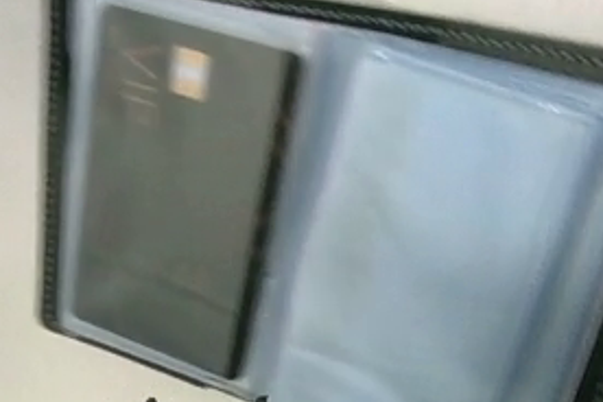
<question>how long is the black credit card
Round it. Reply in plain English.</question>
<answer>In real life, the black credit card is about 8 cm long.</answer>
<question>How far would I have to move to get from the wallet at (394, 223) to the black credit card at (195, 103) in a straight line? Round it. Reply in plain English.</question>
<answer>A string stretched from the wallet at (394, 223) to the black credit card at (195, 103) would measure 6 cm.</answer>
